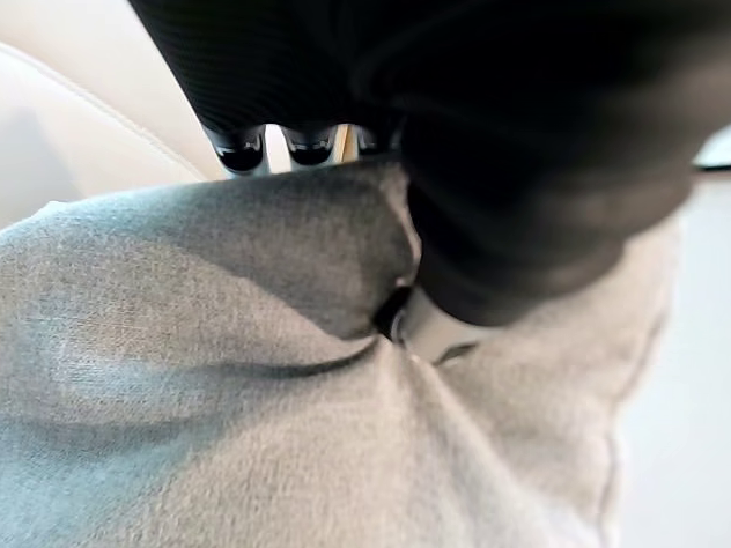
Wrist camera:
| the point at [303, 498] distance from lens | 8cm. |
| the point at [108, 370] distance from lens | 8cm. |
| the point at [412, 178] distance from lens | 7cm. |
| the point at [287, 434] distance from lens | 9cm. |
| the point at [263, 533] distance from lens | 8cm. |
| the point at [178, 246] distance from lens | 9cm. |
